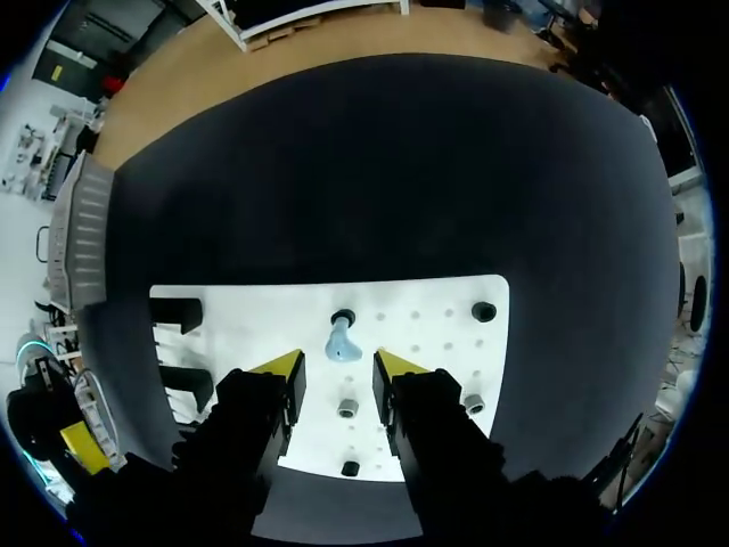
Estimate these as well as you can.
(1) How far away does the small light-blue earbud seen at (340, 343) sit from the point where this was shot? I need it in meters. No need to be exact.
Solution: 0.11 meters.
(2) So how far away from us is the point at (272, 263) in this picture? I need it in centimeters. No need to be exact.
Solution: 16 centimeters.
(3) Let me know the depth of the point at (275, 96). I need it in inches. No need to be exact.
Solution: 6 inches.
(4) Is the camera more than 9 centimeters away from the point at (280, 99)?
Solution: Yes.
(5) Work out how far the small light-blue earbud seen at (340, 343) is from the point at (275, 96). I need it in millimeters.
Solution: 201 millimeters.
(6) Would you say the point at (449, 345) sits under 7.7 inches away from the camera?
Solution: Yes.
